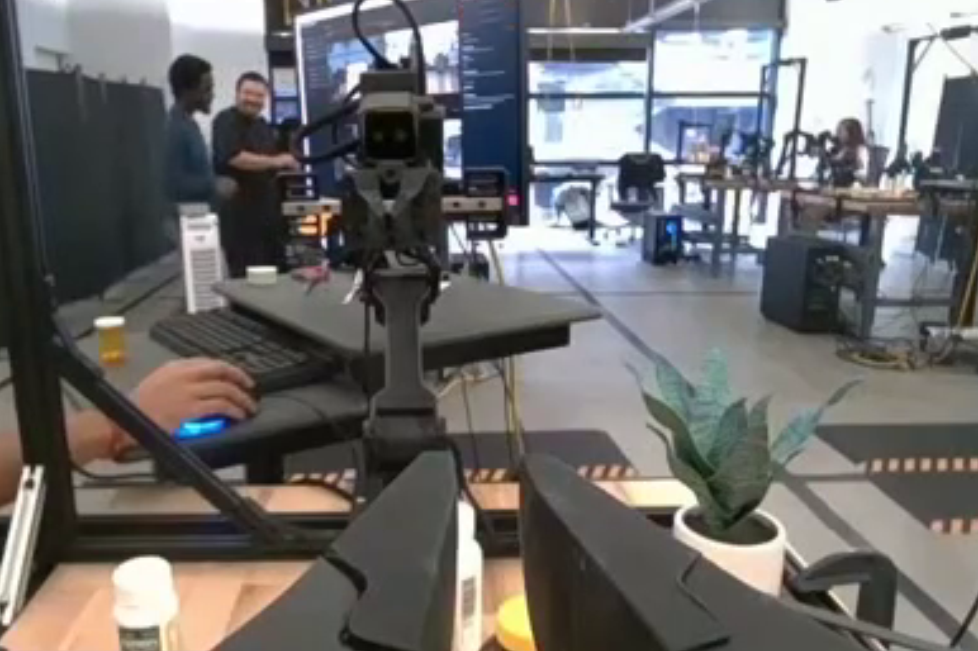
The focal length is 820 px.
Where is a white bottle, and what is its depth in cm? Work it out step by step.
Location: (145, 581)
Endpoints: (114, 609), (177, 605)
Apparent span = sqrt((177 - 114)**2 + (609 - 605)**2) = 63 px
True span ~ 4.7 cm
Depth = focal length * true span / apparent span = 820 * 4.7 / 63 = 61.2 cm
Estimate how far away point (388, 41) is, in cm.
131.3
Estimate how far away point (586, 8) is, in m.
5.446
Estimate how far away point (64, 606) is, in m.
0.762
